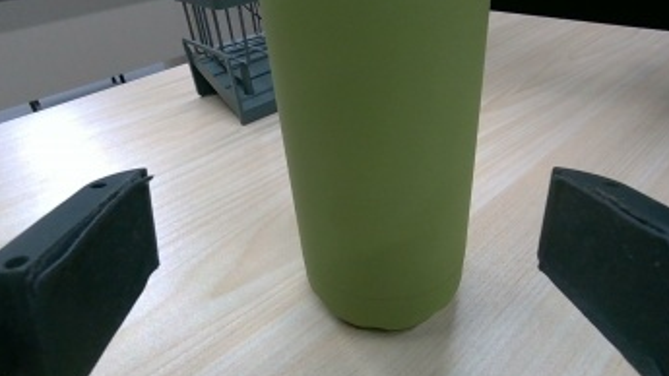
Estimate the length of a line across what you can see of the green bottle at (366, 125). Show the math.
Physical size ≈ 6.3 cm
Edge pixels: (282, 125), (477, 125)
Apparent size = 477 − 282 = 195 px
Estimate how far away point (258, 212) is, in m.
0.253
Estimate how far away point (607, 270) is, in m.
0.077
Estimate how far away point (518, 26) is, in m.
0.514
